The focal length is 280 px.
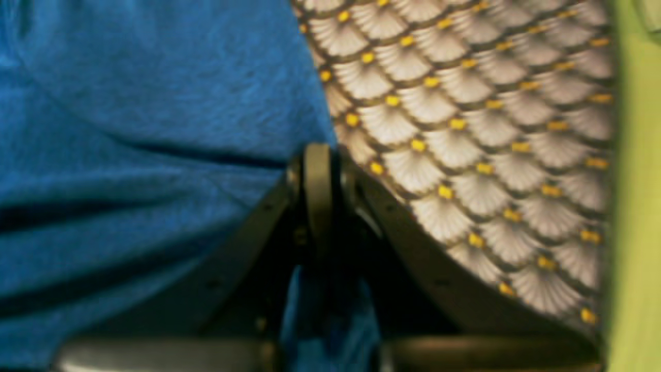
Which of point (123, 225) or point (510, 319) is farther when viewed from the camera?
point (123, 225)

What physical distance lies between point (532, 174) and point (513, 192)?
17 mm

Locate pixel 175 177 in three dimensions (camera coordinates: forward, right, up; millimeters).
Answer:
(119, -65, 4)

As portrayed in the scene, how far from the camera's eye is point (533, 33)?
175 mm

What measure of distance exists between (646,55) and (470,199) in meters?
0.17

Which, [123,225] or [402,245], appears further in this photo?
[123,225]

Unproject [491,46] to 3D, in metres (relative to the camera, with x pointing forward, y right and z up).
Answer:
(0.168, 0.096, 0.084)

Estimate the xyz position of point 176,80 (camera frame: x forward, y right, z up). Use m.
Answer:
(0.129, -0.071, 0.048)

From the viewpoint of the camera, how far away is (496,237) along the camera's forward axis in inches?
5.74

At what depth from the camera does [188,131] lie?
0.12m

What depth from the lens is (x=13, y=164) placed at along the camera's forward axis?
4.47 inches

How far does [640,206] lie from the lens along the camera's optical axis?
15.9 cm

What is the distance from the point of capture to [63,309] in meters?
0.11

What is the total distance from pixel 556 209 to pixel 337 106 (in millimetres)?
132

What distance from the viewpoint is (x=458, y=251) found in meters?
0.14

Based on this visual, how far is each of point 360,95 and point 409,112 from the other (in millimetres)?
28

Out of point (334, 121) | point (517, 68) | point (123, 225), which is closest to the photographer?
point (123, 225)

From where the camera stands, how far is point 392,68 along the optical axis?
0.16 metres

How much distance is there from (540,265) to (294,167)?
0.453 ft

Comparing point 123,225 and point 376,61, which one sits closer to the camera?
point 123,225

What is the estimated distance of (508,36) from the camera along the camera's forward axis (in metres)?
0.17

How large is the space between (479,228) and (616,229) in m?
0.08

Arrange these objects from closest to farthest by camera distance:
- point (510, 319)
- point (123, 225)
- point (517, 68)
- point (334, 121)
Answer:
point (510, 319) → point (123, 225) → point (334, 121) → point (517, 68)
